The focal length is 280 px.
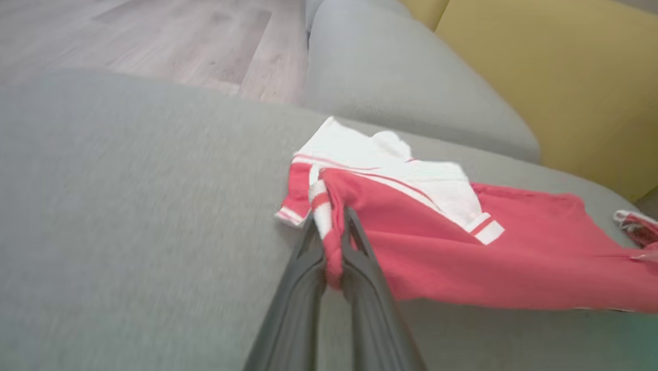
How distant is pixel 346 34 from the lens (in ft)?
2.776

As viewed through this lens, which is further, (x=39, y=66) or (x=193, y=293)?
(x=39, y=66)

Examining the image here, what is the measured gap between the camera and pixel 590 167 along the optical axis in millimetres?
638

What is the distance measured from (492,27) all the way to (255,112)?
3.559 ft

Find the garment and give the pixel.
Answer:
(478, 254)

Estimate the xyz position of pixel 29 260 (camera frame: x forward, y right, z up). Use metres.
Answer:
(0.165, -0.189, -0.047)

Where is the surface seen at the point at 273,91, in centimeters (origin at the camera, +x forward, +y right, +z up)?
(117.4, -23.5, 39.4)

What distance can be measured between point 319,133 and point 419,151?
15.1 centimetres

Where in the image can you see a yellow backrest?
(563, 73)

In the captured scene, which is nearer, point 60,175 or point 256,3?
point 60,175

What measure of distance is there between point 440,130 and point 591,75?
42.5cm

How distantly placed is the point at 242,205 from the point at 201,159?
0.227ft

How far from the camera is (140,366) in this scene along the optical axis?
145 mm

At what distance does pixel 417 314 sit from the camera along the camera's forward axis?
0.675ft

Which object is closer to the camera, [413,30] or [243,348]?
[243,348]

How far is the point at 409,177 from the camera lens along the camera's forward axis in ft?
1.034

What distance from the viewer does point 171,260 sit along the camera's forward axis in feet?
0.614

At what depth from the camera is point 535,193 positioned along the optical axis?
0.355 metres

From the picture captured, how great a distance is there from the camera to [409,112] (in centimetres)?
58.2
